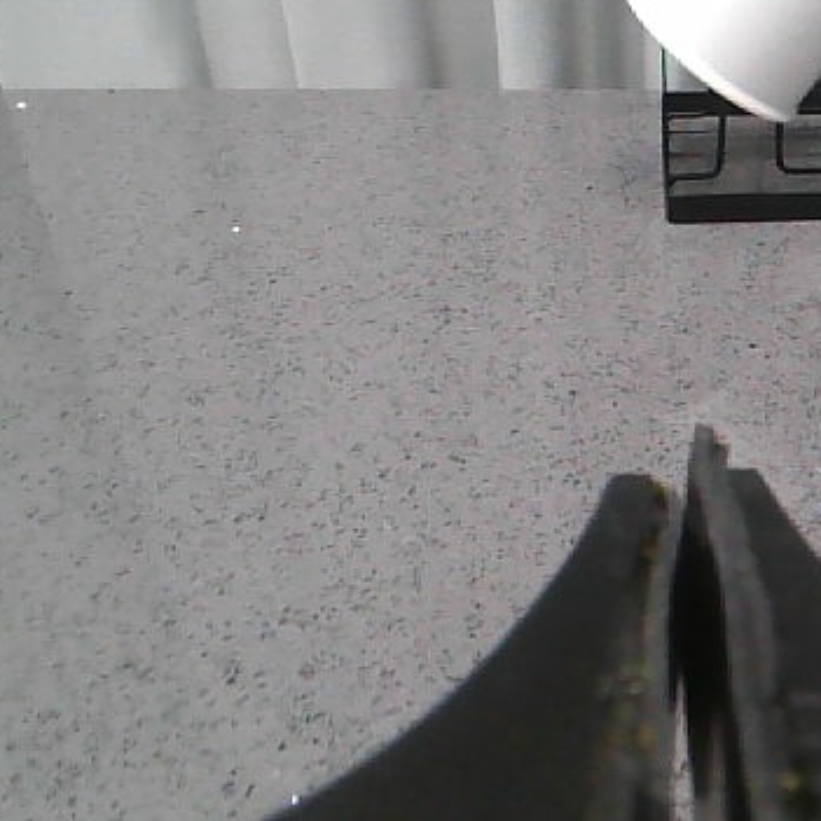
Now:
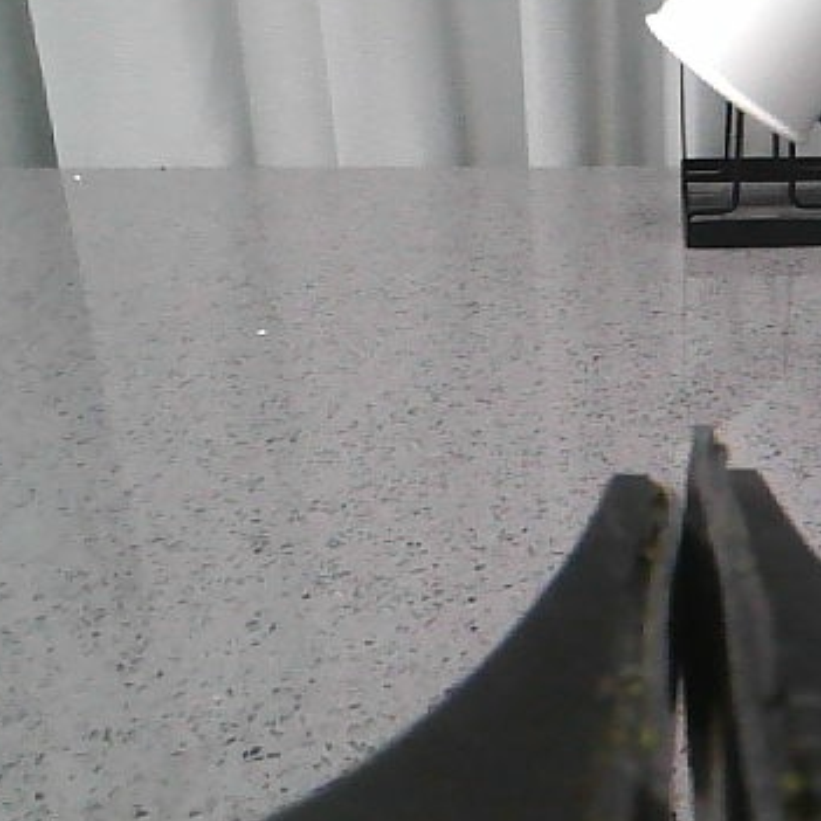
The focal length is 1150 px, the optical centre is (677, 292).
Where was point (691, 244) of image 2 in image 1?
[672, 218]
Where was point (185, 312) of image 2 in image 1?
[141, 317]
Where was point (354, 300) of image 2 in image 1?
[317, 300]
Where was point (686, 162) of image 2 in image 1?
[667, 99]
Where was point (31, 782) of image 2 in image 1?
out of view
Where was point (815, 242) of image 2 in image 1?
[800, 215]
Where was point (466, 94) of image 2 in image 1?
[432, 11]
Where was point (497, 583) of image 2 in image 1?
hidden
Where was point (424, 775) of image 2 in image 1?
on the gripper
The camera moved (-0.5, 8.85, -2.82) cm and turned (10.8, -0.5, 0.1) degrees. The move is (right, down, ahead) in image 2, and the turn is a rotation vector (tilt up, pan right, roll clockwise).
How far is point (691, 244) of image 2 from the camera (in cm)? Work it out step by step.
Match in image 1: (672, 218)
Lens distortion: small
Corrected for the turn = (672, 218) rotated by (-10.8, 0.5, -0.1) degrees = (682, 436)
Shift in y = 436 - 244 = 192 px
Pixels from centre = 436 - 292 = 144 px
Depth = (focal length * move down - pixels from centre * move ahead) / shift = (1150 * 8.85 - 144 * (-2.82)) / 192 = (10177.5 - (-406.08)) / 192 = 10583.58 / 192 = 55.1 cm
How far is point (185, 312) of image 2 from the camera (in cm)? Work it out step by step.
Match in image 1: (141, 317)
Lens distortion: small
Corrected for the turn = (141, 317) rotated by (-10.8, 0.5, -0.1) degrees = (142, 538)
Shift in y = 538 - 312 = 226 px
Pixels from centre = 538 - 292 = 246 px
Depth = (focal length * move down - pixels from centre * move ahead) / shift = (1150 * 8.85 - 246 * (-2.82)) / 226 = (10177.5 - (-693.72)) / 226 = 10871.22 / 226 = 48.1 cm
